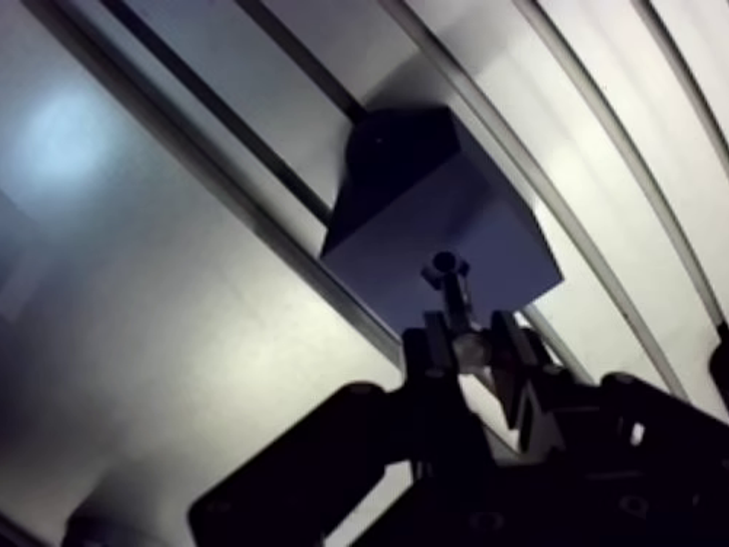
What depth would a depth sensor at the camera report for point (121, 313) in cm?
32.7 cm.
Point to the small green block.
Not in this picture.
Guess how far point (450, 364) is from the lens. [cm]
14.1 cm.
